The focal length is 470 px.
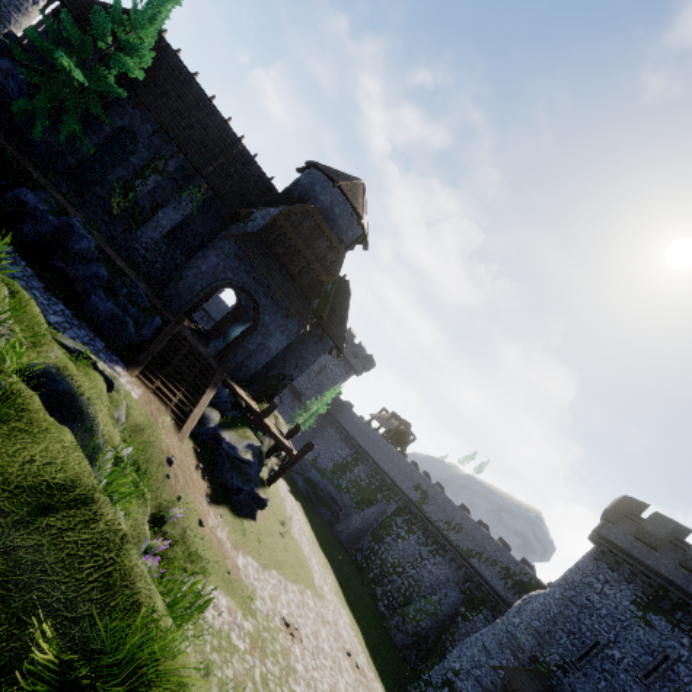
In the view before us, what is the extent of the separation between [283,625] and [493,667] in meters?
13.5

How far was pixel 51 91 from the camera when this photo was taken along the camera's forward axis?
19830 millimetres

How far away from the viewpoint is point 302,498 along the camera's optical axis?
42083 mm

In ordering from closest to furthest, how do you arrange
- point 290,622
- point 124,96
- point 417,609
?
1. point 290,622
2. point 124,96
3. point 417,609

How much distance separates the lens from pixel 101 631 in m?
3.88

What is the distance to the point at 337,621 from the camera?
74.2 feet

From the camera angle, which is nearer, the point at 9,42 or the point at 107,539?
the point at 107,539

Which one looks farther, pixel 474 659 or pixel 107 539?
pixel 474 659

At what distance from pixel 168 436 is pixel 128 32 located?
17.7 meters

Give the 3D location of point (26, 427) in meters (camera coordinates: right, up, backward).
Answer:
(-3.49, -0.89, -4.81)

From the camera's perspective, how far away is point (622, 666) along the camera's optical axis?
21.2 metres

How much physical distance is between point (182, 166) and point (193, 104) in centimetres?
343

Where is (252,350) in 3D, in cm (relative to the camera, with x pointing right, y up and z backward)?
(-509, -32, -2478)

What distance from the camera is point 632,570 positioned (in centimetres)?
2416

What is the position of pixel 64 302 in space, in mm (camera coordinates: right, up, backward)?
(-10251, 1540, -16569)

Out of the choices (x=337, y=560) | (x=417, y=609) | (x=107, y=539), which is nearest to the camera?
(x=107, y=539)

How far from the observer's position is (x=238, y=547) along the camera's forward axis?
18764 mm

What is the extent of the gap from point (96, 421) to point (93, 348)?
28.2 feet

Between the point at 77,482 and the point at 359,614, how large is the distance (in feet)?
92.1

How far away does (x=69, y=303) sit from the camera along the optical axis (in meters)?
16.7

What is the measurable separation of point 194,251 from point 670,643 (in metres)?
30.4

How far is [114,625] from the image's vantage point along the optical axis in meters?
3.98

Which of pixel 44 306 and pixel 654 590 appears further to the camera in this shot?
pixel 654 590
